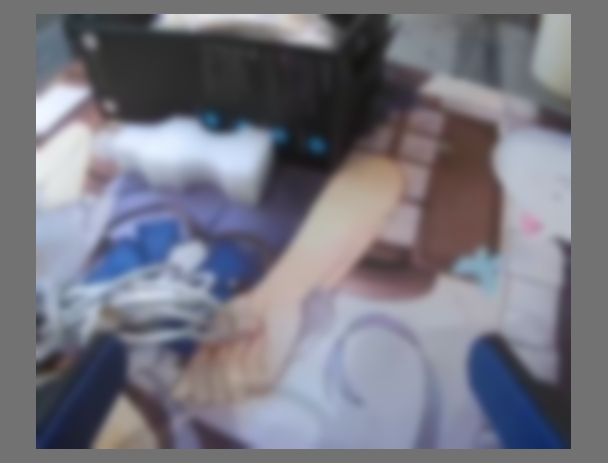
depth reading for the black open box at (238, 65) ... 191mm
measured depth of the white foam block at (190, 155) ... 205mm
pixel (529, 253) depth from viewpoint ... 189mm
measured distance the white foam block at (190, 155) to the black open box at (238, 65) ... 52mm
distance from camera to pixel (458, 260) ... 188mm
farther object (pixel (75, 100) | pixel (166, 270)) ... pixel (75, 100)
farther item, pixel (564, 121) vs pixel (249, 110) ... pixel (564, 121)
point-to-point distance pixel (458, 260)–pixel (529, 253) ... 42mm
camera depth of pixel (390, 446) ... 135mm
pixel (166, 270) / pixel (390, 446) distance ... 113mm
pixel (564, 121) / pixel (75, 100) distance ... 386mm
